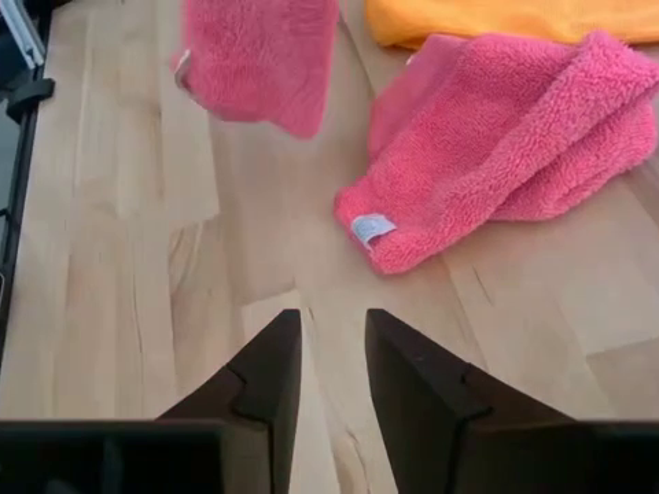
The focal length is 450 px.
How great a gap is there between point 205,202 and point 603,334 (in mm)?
274

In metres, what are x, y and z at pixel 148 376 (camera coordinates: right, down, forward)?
(-0.121, 0.087, 0.289)

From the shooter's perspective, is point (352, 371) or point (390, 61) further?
point (390, 61)

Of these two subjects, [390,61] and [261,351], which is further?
[390,61]

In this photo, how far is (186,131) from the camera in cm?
38.9

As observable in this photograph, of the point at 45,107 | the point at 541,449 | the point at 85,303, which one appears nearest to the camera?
the point at 541,449

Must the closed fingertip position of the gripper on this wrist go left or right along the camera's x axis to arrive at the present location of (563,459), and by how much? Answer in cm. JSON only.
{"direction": "right", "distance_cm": 1.9}

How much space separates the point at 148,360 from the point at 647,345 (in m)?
0.290

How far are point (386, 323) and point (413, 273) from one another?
0.601 ft

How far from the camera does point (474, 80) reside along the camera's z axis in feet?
0.865

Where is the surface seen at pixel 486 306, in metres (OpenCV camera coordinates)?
(0.088, 0.034, 0.258)

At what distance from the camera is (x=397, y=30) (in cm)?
35.2

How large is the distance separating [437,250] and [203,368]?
16.3 cm

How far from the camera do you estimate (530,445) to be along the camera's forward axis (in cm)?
4.7

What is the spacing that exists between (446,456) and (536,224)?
9.32 inches

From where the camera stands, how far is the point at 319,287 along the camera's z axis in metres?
0.289

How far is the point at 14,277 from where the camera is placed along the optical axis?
1.185 feet

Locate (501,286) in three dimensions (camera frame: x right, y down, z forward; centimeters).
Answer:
(9.8, 2.2, 26.1)

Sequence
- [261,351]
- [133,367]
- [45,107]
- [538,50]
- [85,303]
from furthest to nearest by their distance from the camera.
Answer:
[45,107], [85,303], [133,367], [538,50], [261,351]

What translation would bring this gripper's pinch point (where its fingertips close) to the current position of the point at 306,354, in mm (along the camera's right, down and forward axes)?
(-17, 46, 160)

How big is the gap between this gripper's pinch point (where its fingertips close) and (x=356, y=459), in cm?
15.8

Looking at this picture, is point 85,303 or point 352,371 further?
point 85,303

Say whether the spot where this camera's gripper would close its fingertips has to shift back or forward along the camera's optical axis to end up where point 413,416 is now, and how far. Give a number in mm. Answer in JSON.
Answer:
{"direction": "back", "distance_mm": 32}

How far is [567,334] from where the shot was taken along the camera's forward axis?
24.2cm

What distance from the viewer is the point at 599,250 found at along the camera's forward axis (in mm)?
257

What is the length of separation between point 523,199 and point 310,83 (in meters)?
0.138

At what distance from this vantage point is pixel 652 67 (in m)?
0.221
